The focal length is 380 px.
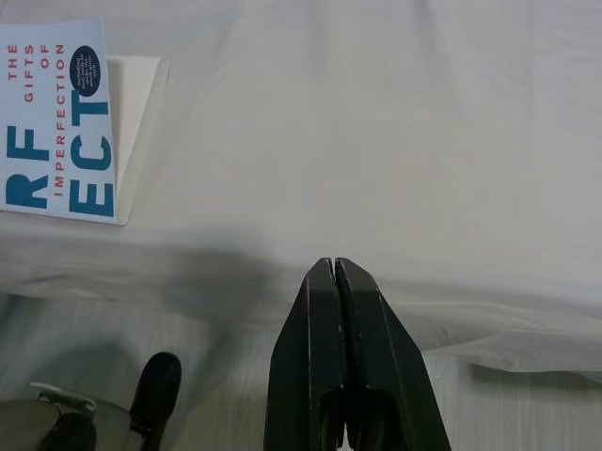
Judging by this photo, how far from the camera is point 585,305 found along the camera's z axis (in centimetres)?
27.3

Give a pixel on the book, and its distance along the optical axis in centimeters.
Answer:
[58,121], 29.5 centimeters

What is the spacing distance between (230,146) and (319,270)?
0.748 feet

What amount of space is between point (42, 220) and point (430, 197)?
0.313 meters

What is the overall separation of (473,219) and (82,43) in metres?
0.317

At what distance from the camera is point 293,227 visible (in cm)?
28.3

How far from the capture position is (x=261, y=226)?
285 millimetres

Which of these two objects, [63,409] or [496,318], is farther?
[63,409]

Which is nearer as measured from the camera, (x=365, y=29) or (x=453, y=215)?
(x=453, y=215)

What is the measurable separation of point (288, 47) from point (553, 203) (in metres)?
0.250

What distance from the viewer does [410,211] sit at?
0.924 ft

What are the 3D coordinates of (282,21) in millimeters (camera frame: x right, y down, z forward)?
(-16, -181, 341)

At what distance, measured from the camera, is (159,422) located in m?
0.664

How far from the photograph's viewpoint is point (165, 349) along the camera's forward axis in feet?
2.380

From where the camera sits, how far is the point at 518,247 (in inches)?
10.80

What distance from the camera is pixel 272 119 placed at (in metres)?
0.308

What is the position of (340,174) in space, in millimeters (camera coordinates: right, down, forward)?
(30, -36, 291)
